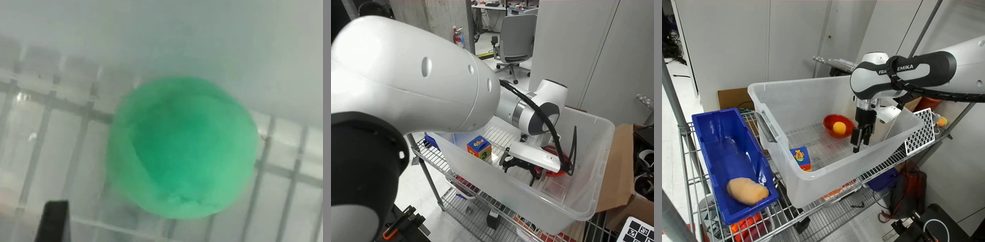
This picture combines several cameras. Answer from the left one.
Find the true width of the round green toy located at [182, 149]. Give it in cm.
Approximately 6.2 cm
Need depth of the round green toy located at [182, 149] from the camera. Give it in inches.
Approximately 7.9 in
